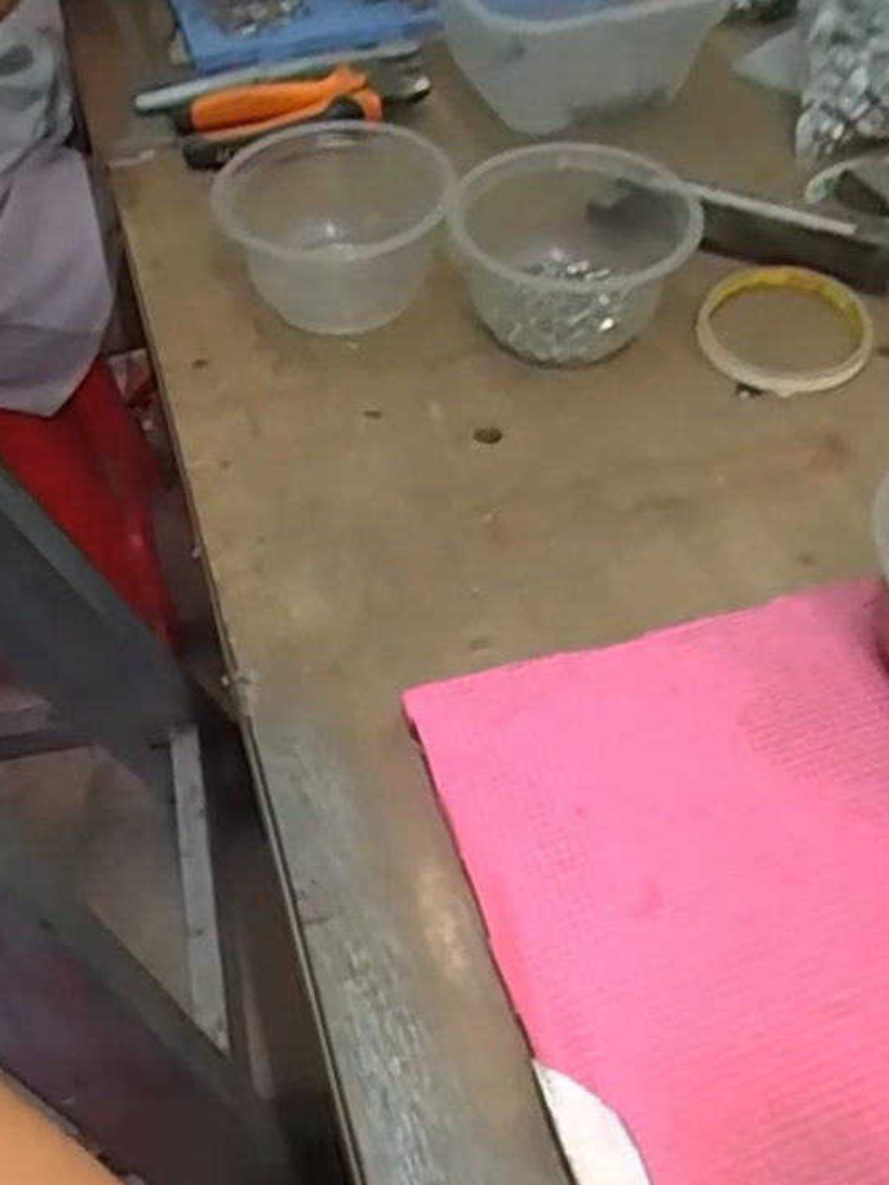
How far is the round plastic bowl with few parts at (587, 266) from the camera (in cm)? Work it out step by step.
Edge pixels: (448, 229), (704, 229)
Physical size ≈ 12.7 cm
Apparent size = 704 - 448 = 256 px
Focal length ≈ 1170 px
Distance = focal length * physical size / apparent size = 1170 * 12.7 / 256 = 58.0 cm
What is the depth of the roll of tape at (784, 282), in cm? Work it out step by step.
Edge pixels: (695, 331), (874, 331)
Physical size ≈ 8.8 cm
Apparent size = 874 - 695 = 179 px
Distance = focal length * physical size / apparent size = 1170 * 8.8 / 179 = 57.5 cm
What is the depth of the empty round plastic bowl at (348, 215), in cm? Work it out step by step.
Edge pixels: (210, 195), (451, 194)
Physical size ≈ 12.2 cm
Apparent size = sqrt((451 - 210)^2 + (195 - 194)^2) = 241 px
Distance = focal length * physical size / apparent size = 1170 * 12.2 / 241 = 59.2 cm
